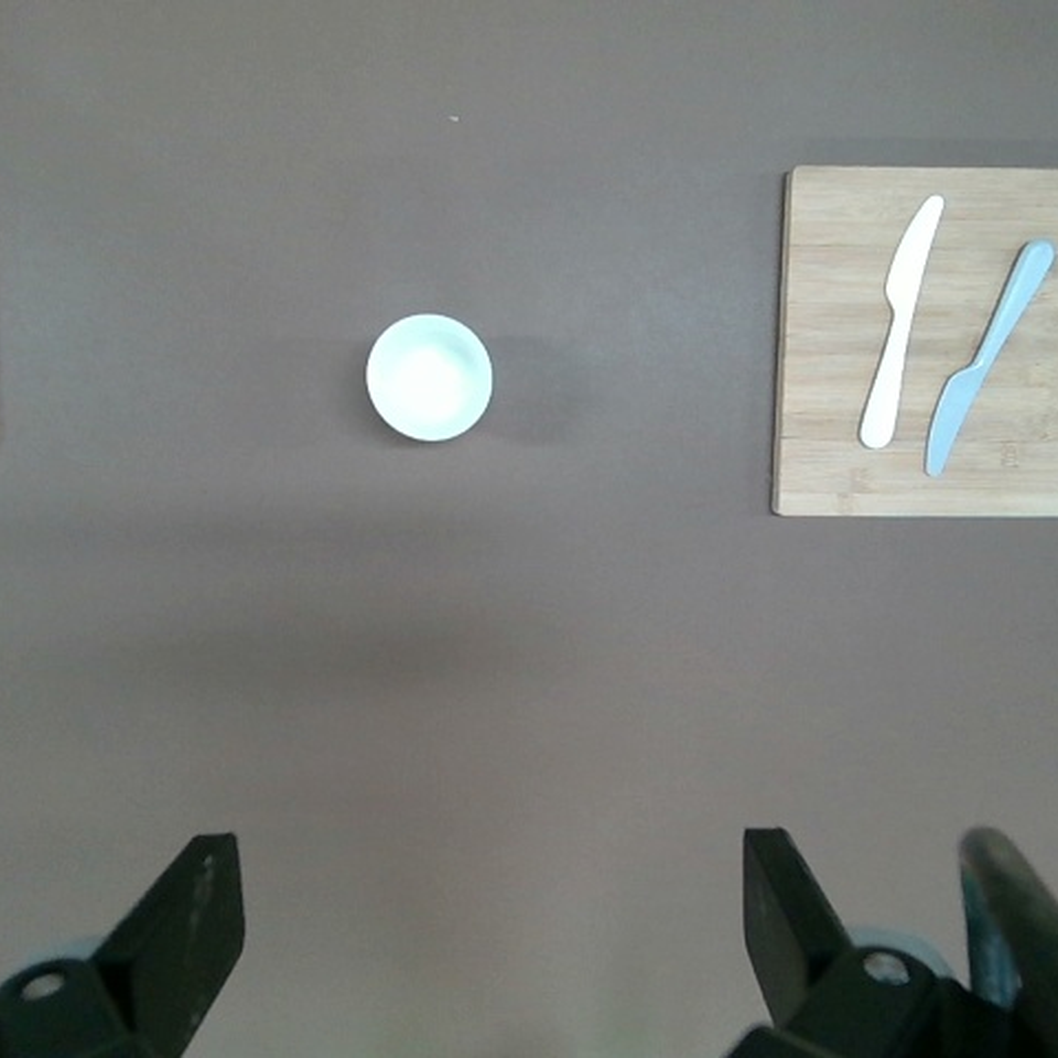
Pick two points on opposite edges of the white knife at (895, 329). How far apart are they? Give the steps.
Actual size ≈ 16.7 cm
Edges: (870, 446), (924, 202)
Size in pixels = √((924 − 870)² + (446 − 202)²) = 250 px
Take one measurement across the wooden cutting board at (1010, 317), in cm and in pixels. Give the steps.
Actual size ≈ 23.7 cm
Edges: (1010, 170), (1010, 514)
Size in pixels = 514 − 170 = 344 px
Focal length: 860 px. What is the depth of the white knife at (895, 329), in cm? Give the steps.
Distance = focal length × actual size / size in pixels = 860 × 16.7 / 250 = 57.4 cm
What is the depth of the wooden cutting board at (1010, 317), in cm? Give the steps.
Distance = focal length × actual size / size in pixels = 860 × 23.7 / 344 = 59.2 cm
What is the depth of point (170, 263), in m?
0.58
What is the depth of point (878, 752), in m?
0.64
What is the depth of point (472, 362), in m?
0.52
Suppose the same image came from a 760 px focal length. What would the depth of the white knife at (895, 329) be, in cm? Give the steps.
Distance = focal length × actual size / size in pixels = 760 × 16.7 / 250 = 50.8 cm
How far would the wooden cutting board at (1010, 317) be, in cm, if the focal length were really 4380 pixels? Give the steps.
Distance = focal length × actual size / size in pixels = 4380 × 23.7 / 344 = 301.8 cm
